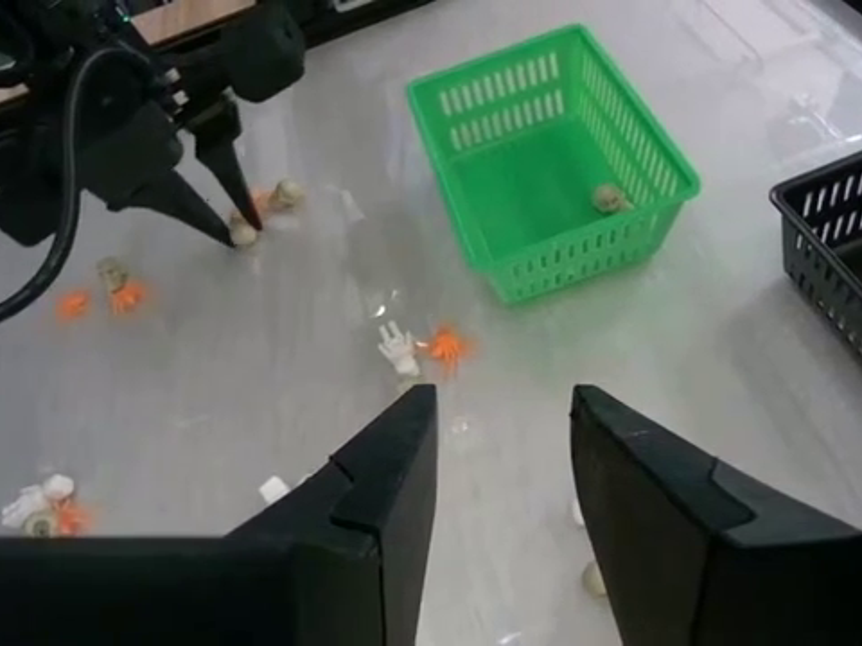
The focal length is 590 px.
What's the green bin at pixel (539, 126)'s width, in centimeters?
11.3 centimeters
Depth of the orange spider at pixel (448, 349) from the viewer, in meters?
Depth: 0.312 meters.
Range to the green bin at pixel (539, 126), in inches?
It's about 15.0 inches away.
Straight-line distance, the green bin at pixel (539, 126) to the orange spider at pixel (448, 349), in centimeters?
Estimated: 16.8 centimeters.
